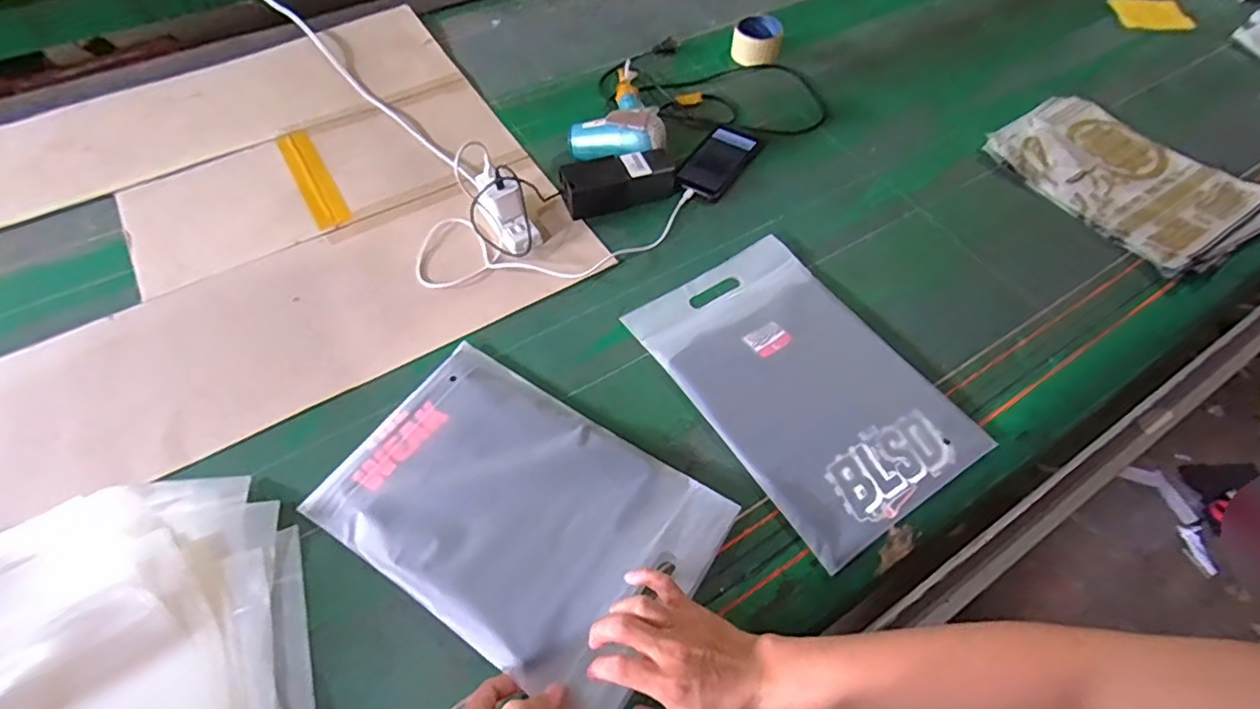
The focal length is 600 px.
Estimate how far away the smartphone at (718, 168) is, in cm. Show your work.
Opposite edges: (747, 133), (699, 195)
Physical span across the view ≈ 11.8 cm
Span in pixels = √((747 − 699)² + (195 − 133)²) = 78 px
Depth = focal length × physical span ÷ span in pixels = 600 × 11.8 ÷ 78 = 90.8 cm
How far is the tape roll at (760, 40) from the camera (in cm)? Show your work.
Opposite edges: (731, 40), (782, 40)
Physical span across the view ≈ 9.1 cm
Span in pixels = 782 − 731 = 51 px
Depth = focal length × physical span ÷ span in pixels = 600 × 9.1 ÷ 51 = 107.1 cm
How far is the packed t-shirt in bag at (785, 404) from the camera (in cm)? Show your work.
Opposite edges: (711, 269), (911, 511)
Physical span across the view ≈ 36.5 cm
Span in pixels = √((911 − 711)² + (511 − 269)²) = 314 px
Depth = focal length × physical span ÷ span in pixels = 600 × 36.5 ÷ 314 = 69.7 cm
